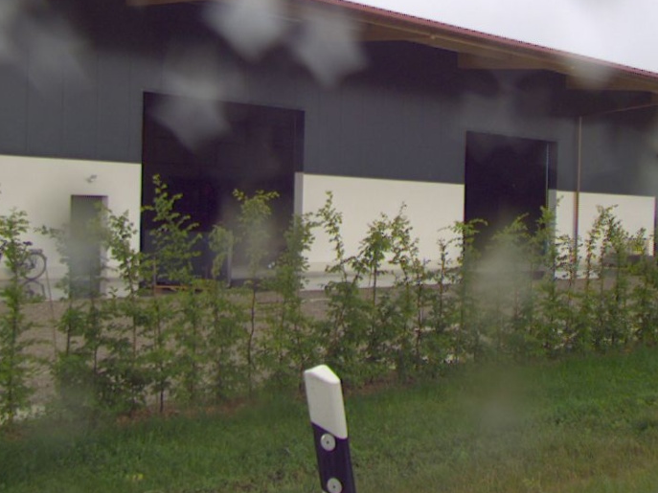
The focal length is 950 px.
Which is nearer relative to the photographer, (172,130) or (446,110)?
(446,110)

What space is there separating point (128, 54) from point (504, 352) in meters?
17.7

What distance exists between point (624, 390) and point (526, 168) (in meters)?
65.4

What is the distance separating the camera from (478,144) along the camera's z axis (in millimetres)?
69979

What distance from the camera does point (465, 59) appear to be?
115ft

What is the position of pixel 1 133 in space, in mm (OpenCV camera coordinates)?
(-8200, -2719, 23512)

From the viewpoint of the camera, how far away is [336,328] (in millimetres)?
9463

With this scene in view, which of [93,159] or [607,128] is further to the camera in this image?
[607,128]

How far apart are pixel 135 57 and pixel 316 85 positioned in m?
6.69

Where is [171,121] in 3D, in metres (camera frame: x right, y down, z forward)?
(-8.75, -6.71, 52.51)

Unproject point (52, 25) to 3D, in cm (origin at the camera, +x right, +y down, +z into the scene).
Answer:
(-716, -551, 2431)

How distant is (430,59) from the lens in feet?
112

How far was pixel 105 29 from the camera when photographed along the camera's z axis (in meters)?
25.4

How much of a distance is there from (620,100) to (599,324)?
32485mm

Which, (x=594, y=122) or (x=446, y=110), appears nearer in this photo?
(x=446, y=110)

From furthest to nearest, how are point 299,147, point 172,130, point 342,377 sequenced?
point 172,130
point 299,147
point 342,377

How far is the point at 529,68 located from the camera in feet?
125

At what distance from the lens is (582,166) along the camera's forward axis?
133ft

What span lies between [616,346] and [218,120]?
4419 cm

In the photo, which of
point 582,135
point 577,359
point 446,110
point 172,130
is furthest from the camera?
point 172,130

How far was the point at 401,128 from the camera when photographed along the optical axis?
33.2 m

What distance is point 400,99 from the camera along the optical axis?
3321cm

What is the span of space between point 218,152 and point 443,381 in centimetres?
4579
